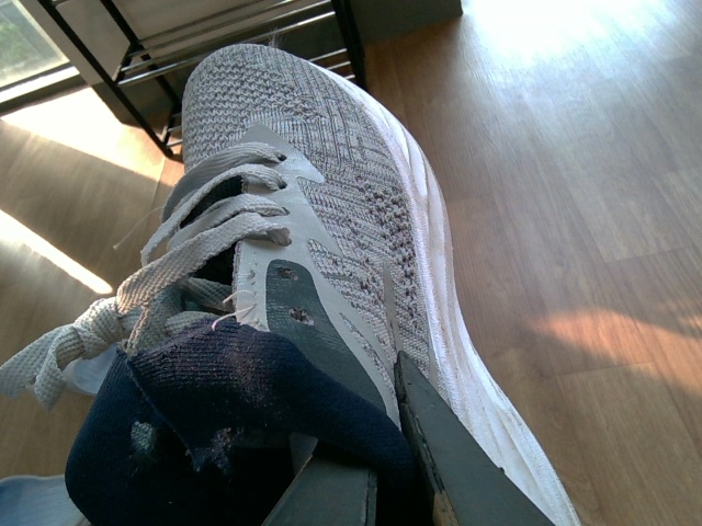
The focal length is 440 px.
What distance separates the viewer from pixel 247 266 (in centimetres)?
9.1

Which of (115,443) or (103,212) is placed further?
(103,212)

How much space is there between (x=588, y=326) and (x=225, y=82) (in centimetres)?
54.9

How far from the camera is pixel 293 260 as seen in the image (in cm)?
10.0

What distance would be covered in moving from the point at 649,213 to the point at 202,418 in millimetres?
724

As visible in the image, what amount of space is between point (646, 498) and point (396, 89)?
32.44 inches

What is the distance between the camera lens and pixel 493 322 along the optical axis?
601 millimetres

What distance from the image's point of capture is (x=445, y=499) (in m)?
0.060

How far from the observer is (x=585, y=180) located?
0.683m

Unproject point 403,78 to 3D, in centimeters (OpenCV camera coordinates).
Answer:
(11.4, -41.9, 96.0)

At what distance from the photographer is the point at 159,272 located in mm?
102

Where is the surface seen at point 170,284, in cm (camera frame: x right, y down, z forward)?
(-4.1, 0.4, 9.8)

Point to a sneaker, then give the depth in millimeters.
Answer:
(330,197), 134 millimeters

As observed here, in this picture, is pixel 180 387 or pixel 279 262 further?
pixel 279 262

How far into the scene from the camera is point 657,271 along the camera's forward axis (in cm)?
57.9

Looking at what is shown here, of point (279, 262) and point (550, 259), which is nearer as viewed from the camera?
point (279, 262)

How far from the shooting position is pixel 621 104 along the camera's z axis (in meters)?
0.751

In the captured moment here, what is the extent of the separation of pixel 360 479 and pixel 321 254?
0.059m
